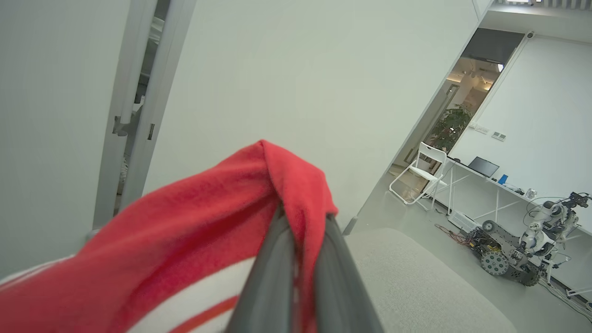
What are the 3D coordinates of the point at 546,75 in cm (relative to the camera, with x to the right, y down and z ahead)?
(303.8, -110.0, 255.7)

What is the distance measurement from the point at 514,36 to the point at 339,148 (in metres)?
3.810

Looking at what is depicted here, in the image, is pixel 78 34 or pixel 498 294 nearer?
pixel 78 34

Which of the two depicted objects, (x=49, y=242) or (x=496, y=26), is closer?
(x=49, y=242)

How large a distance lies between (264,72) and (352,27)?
27.0 centimetres

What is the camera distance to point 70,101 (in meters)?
0.357

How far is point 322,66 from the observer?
0.593 m

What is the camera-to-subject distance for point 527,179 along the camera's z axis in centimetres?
259.6

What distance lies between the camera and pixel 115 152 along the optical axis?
435 millimetres

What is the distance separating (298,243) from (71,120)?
19.46 inches

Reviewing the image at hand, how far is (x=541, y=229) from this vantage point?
1.810m

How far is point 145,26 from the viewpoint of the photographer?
366 mm

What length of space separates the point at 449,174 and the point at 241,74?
350.3cm

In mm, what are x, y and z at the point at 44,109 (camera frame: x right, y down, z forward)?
(-405, -90, 342)

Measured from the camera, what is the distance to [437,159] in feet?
8.246

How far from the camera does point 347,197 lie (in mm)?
1035

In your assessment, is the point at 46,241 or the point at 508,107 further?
the point at 508,107
